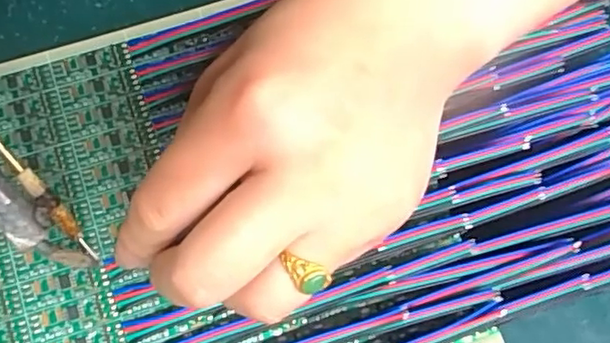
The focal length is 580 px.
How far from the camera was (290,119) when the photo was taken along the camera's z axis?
0.15 metres

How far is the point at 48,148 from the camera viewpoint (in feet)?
0.71

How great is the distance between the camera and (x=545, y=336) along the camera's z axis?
0.23 metres

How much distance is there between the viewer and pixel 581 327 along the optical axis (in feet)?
0.77

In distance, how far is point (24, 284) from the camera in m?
0.20

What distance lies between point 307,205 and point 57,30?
16.0 cm

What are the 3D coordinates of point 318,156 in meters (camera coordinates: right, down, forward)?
(0.002, -0.004, 0.149)

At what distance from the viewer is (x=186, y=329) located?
204 mm

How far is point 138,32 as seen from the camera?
23.7cm

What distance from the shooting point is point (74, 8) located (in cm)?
24.9

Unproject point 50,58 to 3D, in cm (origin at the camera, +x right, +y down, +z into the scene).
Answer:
(-10.5, -4.6, 22.9)

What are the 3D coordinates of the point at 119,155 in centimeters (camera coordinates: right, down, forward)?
(-7.4, -0.6, 22.0)

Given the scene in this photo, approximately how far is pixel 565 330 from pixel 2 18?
0.873ft

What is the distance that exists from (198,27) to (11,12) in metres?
0.09

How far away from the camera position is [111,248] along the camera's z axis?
8.22 inches
